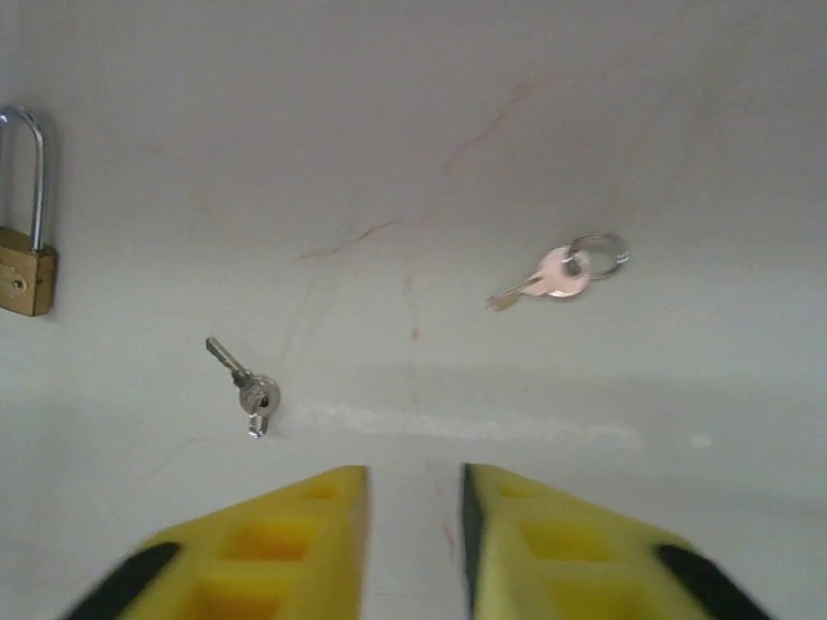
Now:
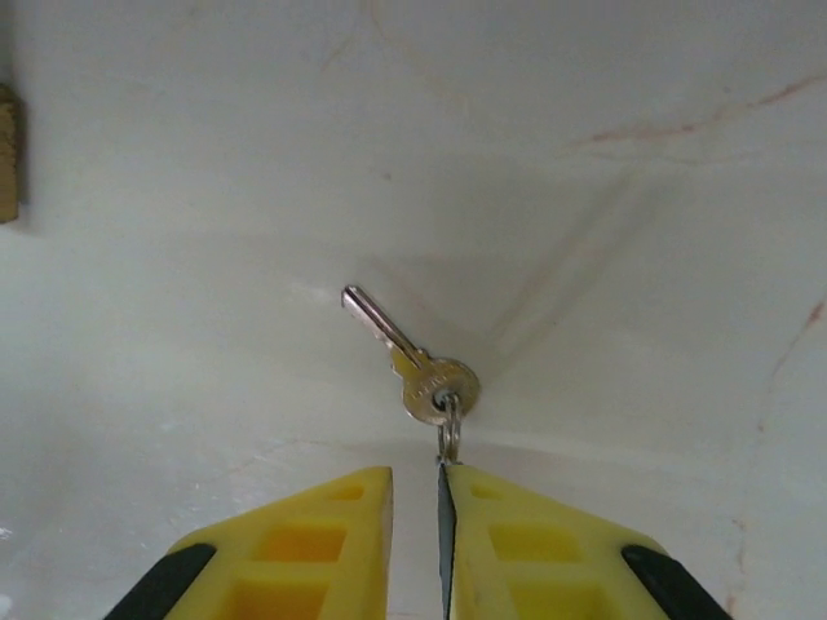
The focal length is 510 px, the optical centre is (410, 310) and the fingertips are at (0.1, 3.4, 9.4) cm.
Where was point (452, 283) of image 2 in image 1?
[256, 332]
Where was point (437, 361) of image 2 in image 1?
[256, 377]
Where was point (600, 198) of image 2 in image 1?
[309, 284]
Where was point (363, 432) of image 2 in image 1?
[225, 428]
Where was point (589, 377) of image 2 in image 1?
[330, 379]
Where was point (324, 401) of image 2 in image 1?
[203, 410]
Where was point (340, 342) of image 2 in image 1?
[207, 373]
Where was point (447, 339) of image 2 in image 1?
[259, 363]
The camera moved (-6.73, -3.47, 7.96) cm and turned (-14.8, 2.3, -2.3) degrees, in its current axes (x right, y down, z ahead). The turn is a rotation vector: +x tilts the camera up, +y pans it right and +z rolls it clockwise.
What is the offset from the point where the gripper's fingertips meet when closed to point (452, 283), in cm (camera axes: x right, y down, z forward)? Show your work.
In image 1: (256, 332)
Lens distortion: small
Corrected for the turn = (256, 332) rotated by (14.8, -2.3, 2.3) degrees = (231, 191)
Disparity in x = 231 - 452 = -221 px
Pixels from centre = 231 - 410 = -179 px
Depth = (focal length × move right - pixels from centre × move ahead) / disparity = (510 × (-6.73) - (-179) × 7.96) / (-221) = (-3432.3 - (-1424.84)) / (-221) = -2007.46 / (-221) = 9.1 cm
Right of the camera = (x - centre x) × depth / focal length = (452 - 410) × 9.1 / 510 = 0.7 cm
Down from the camera = (y - centre y) × depth / focal length = (283 - 310) × 9.1 / 510 = -0.5 cm
Offset = (right, down, depth) - fingertips = (0.7, -0.5, 9.1) - (0.1, 3.4, 9.4) = (0.6, -3.9, -0.3) cm
Is that point where the fingertips would close? no
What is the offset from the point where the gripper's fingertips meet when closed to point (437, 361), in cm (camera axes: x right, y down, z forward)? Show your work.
In image 1: (256, 377)
Lens distortion: small
Corrected for the turn = (256, 377) rotated by (14.8, -2.3, 2.3) degrees = (233, 238)
Disparity in x = 233 - 437 = -204 px
Pixels from centre = 233 - 410 = -177 px
Depth = (focal length × move right - pixels from centre × move ahead) / disparity = (510 × (-6.73) - (-177) × 7.96) / (-204) = (-3432.3 - (-1408.92)) / (-204) = -2023.38 / (-204) = 9.9 cm
Right of the camera = (x - centre x) × depth / focal length = (437 - 410) × 9.9 / 510 = 0.5 cm
Down from the camera = (y - centre y) × depth / focal length = (361 - 310) × 9.9 / 510 = 1.0 cm
Offset = (right, down, depth) - fingertips = (0.5, 1.0, 9.9) - (0.1, 3.4, 9.4) = (0.4, -2.4, 0.5) cm
Is that point where the fingertips would close? no
